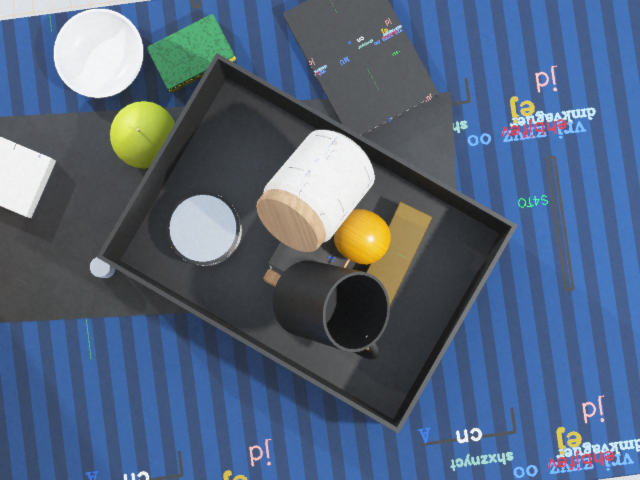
Input: From this vantage point, how far off is the mug at <345, 308>?
A) 3 feet B) 14 feet C) 5 feet D) 8 feet
Output: C
Input: At what distance from the camera does the bowl at <98, 53> appear?
A) 1 foot B) 5 feet C) 11 feet D) 2 feet
Output: B
Input: Say the depth of the jar at <315, 190>.
A) 2 feet B) 3 feet C) 4 feet D) 1 foot
Output: C
Input: Tell me the distance between the camera and the can at <204, 229>.
A) 33 feet B) 5 feet C) 9 feet D) 18 feet
Output: B
Input: depth of the spot at <321, 226>
A) 8 feet B) 5 feet
Output: B
Input: From where this photo was taken, how far away is the spot at <44, 74>?
A) 5 feet B) 10 feet
Output: A
Input: Compute the norm of the vector from the spot at <74, 352> to the bowl at <98, 53>. Answer in feet.
Output: 1 foot.
